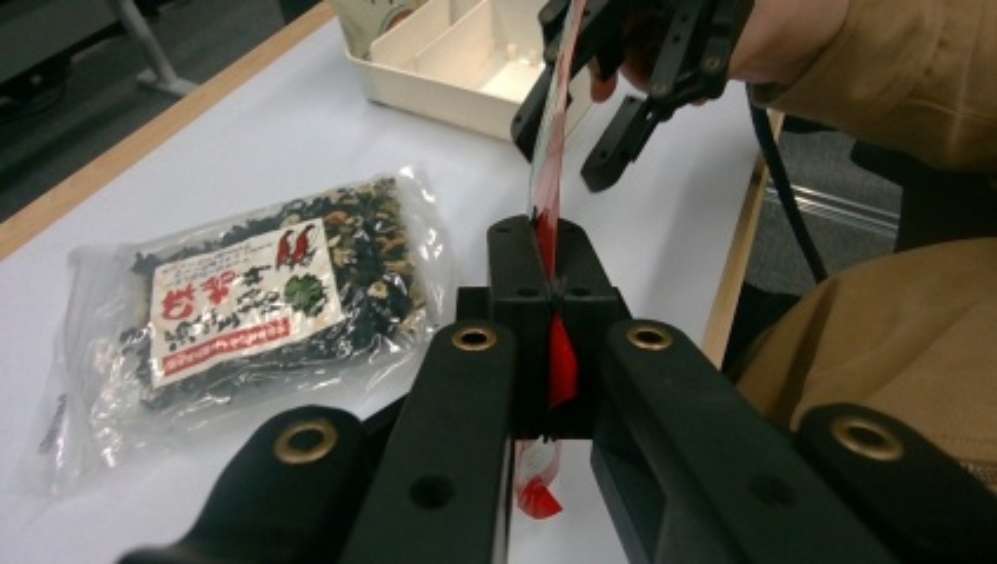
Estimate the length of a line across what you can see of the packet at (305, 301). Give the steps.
Actual size ≈ 27.2 cm
Edges: (50, 376), (449, 259)
Size in the image = √((449 - 50)² + (376 - 259)²) = 416 px
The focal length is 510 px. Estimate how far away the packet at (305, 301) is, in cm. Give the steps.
Distance = focal length · actual size / size in the image = 510 · 27.2 / 416 = 33.3 cm
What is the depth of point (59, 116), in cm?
169.5
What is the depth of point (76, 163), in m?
1.538
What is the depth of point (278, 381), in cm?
30.2
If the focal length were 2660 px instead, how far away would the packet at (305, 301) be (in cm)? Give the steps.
Distance = focal length · actual size / size in the image = 2660 · 27.2 / 416 = 173.9 cm
